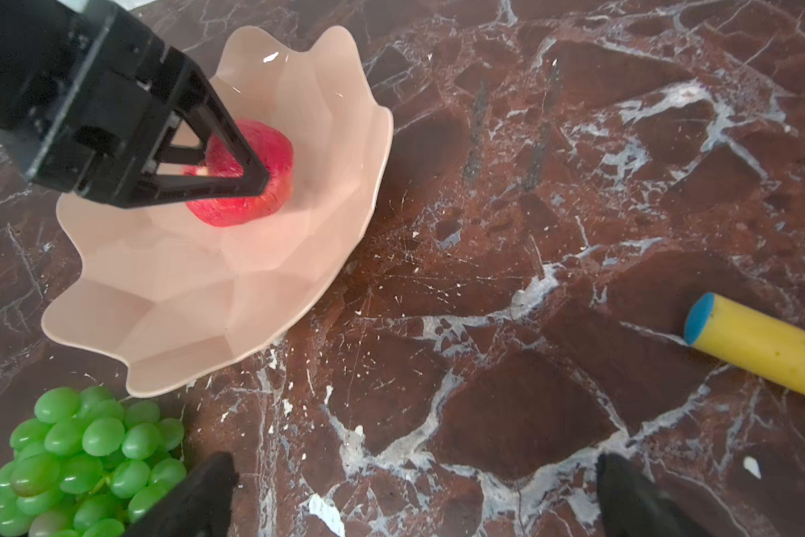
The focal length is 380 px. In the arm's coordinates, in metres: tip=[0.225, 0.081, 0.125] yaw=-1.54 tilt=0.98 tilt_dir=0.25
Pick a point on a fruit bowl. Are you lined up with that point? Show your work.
Fruit bowl: pixel (187, 294)
Where the gripper would land, going straight down: (479, 464)
Offset right in the image ≈ -0.194 m
Offset up in the image ≈ 0.102 m
Image right, in the arm's axes = (cos(yaw), sin(yaw)) = (cos(-1.54), sin(-1.54)) = (0.031, -1.000)
Image up, in the arm's axes = (-sin(yaw), cos(yaw)) = (1.000, 0.031)
Move = offset right × image right + offset up × image up = -0.194 × (0.031, -1.000) + 0.102 × (1.000, 0.031) = (0.096, 0.197) m
Target = tip + move = (0.225, 0.081) + (0.096, 0.197) = (0.321, 0.278) m
Length of the move = √(0.096² + 0.197²) = 0.219 m
Lined up (within 0.02 m)? 0.219 ≥ 0.02, so no
